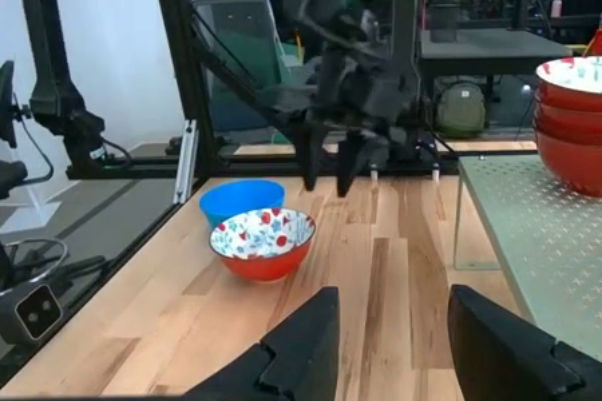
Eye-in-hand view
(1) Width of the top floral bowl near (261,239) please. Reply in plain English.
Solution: The top floral bowl near (261,239) has a width of 113 millimetres.
